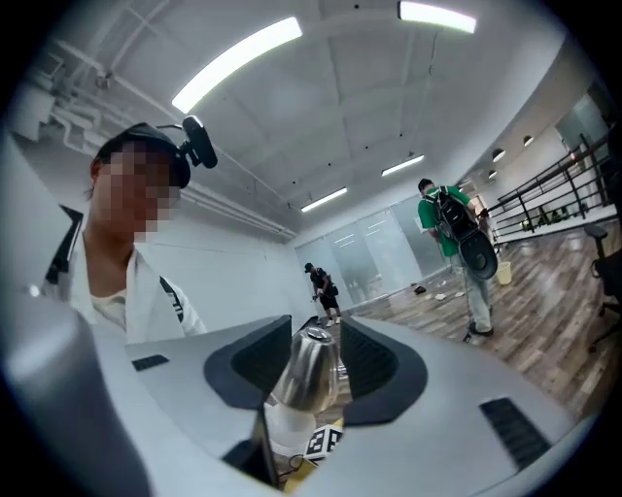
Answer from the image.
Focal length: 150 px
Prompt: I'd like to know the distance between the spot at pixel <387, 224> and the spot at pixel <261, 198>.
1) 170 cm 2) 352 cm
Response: 2) 352 cm

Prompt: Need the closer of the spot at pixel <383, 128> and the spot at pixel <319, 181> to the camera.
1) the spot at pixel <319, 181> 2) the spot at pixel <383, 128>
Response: 2) the spot at pixel <383, 128>

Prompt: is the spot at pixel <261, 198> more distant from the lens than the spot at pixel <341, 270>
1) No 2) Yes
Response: 1) No

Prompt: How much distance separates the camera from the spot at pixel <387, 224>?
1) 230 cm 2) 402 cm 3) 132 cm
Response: 2) 402 cm

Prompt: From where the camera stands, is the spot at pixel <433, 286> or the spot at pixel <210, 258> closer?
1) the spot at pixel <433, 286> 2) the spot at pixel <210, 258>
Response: 2) the spot at pixel <210, 258>

